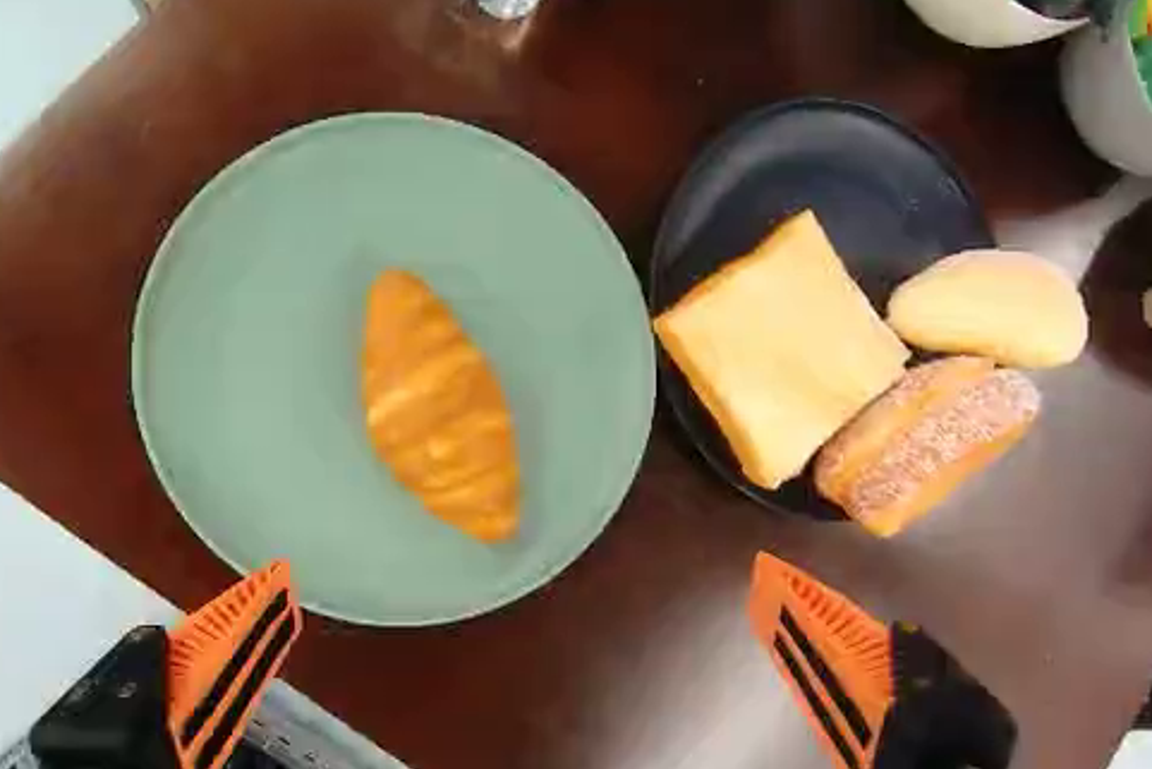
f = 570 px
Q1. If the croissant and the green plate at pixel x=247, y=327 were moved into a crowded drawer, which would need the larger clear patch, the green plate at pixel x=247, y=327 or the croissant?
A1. The green plate.

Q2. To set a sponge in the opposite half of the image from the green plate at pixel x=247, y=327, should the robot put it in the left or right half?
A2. Right.

